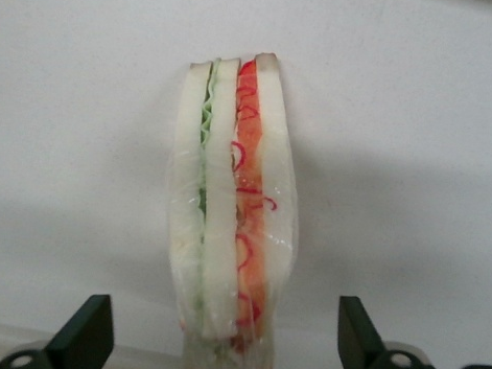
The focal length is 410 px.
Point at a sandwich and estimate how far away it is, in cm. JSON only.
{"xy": [230, 230], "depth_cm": 15.8}
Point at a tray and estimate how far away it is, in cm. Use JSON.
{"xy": [47, 127], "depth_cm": 22.5}
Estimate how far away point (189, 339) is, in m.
0.160
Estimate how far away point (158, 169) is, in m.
0.230
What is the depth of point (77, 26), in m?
0.211
